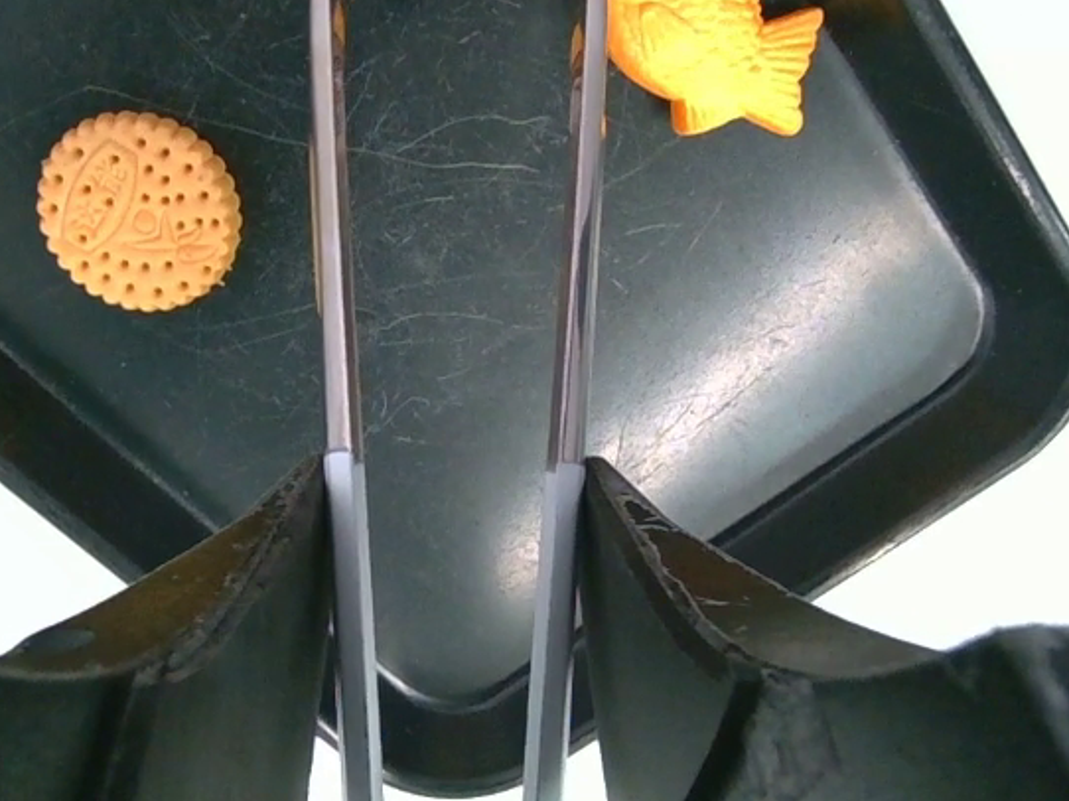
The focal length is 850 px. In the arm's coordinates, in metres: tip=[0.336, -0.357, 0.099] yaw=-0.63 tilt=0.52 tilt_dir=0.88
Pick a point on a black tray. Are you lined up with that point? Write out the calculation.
Black tray: at (853, 302)
Going straight down, the gripper lands at: (449, 324)
Error right in the image ≈ 0.109 m
Error up in the image ≈ 0.004 m
Image right, in the arm's axes = (cos(yaw), sin(yaw)) = (cos(-0.63), sin(-0.63)) = (0.808, -0.589)
Image up, in the arm's axes = (-sin(yaw), cos(yaw)) = (0.589, 0.808)
Move = error right * image right + error up * image up = 0.109 * (0.808, -0.589) + 0.004 * (0.589, 0.808) = (0.090, -0.061) m
Goal = tip + move = (0.336, -0.357) + (0.090, -0.061) = (0.426, -0.418) m
Length of the move = sqrt(0.090^2 + (-0.061)^2) = 0.109 m
Lined up (within 0.02 m)? 0.109 >= 0.02, so no
